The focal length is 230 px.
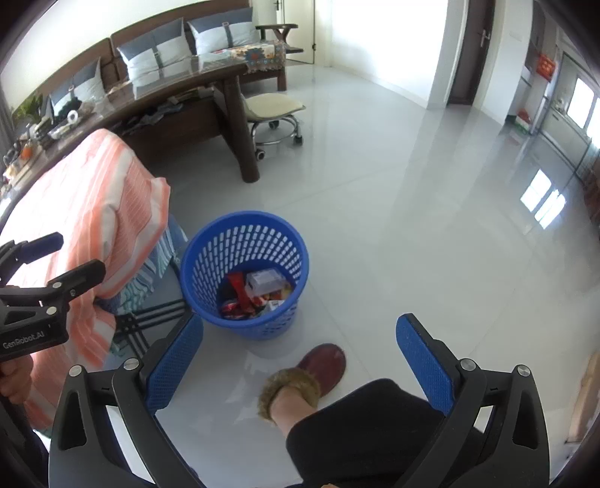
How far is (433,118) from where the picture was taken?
1.36 m

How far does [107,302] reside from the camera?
0.927ft

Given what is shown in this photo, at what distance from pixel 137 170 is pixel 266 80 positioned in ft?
6.32

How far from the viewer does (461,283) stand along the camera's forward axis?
0.65m

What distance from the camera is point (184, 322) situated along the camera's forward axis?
94mm

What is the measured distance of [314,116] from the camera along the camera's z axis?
4.067 feet

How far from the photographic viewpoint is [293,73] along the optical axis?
1.87 m

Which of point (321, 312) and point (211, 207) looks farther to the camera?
point (211, 207)

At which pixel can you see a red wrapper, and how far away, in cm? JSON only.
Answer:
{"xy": [238, 287], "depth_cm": 54.7}

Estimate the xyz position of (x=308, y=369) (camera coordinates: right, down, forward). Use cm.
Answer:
(2.6, 28.6, 49.6)

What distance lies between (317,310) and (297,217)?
33.0 cm

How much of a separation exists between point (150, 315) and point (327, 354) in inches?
16.79

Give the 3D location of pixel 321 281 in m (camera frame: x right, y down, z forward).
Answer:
(0.070, 0.097, 0.673)

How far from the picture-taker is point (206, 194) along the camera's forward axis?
86.3cm

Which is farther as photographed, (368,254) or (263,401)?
(368,254)

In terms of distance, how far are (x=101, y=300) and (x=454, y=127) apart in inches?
84.52

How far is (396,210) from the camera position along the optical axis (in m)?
0.83

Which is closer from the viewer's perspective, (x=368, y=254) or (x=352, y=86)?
(x=368, y=254)
